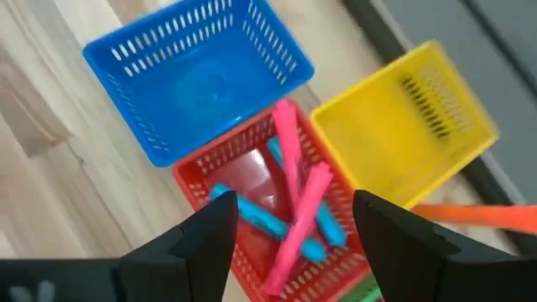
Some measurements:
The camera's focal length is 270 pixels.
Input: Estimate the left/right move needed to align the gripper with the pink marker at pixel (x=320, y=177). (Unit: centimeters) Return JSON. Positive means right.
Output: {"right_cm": 3.0}
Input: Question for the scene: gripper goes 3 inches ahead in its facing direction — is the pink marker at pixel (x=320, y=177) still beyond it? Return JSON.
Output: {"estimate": true}
